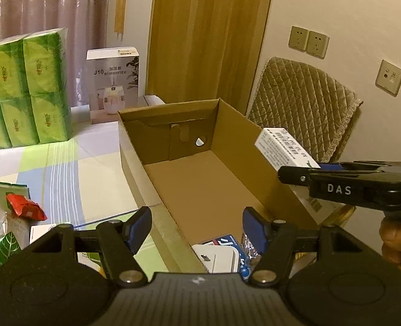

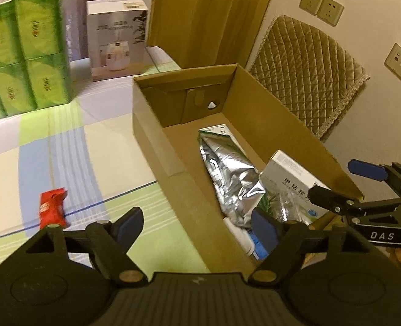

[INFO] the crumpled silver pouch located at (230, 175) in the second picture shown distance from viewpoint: 13 inches.
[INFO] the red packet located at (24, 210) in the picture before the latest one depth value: 10 inches.
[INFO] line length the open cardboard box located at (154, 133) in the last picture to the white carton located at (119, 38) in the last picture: 12 inches.
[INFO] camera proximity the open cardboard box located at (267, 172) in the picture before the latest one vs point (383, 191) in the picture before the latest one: Point (383, 191) in the picture before the latest one.
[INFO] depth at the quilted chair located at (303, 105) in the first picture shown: 28 inches.
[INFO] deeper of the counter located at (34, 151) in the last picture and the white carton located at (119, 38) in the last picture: The white carton.
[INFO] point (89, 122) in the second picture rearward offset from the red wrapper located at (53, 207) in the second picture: 5 inches.
